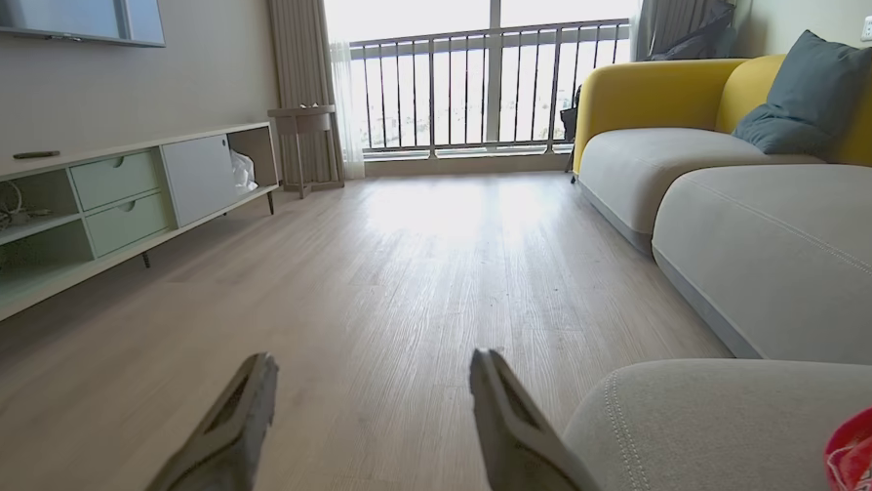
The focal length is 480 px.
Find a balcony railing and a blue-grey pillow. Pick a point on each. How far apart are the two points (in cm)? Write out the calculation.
Balcony railing: pixel (432, 108), depth ≈ 331.9 cm
Blue-grey pillow: pixel (796, 125), depth ≈ 131.4 cm
Difference in the image plane ≈ 108.0 cm
Depth difference = 331.9 - 131.4 = 200.5 cm
Total distance = √(difference in the image plane² + depth difference²) = √(108.0² + 200.5²) = 227.7 cm
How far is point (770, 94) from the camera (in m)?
1.529
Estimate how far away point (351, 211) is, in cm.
260.2
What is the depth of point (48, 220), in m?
1.379
